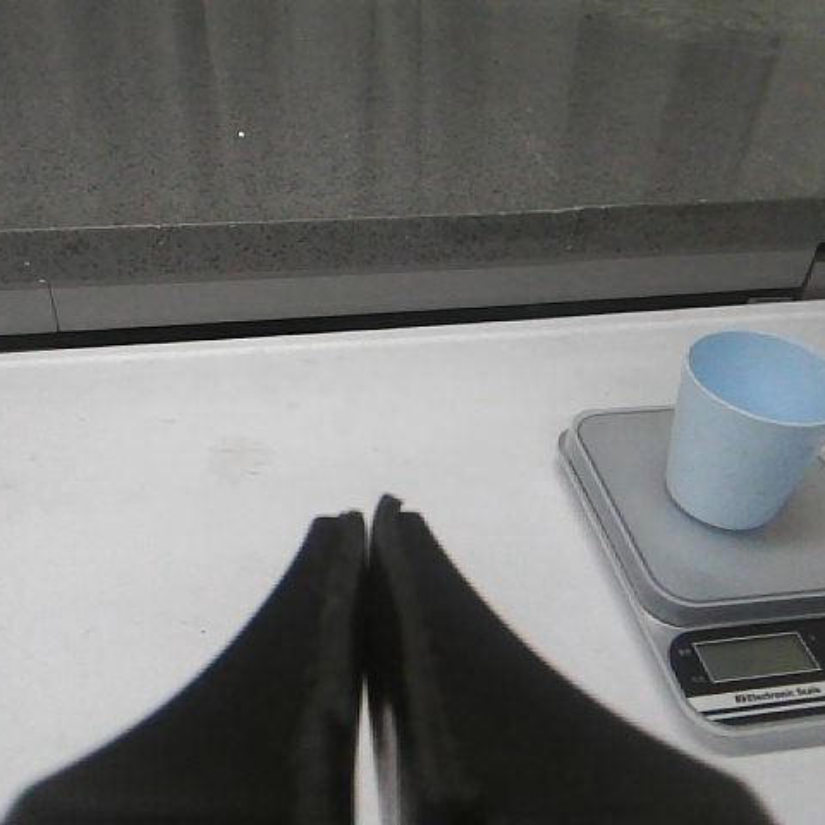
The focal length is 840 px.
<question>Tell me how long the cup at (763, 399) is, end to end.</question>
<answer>0.100 metres</answer>
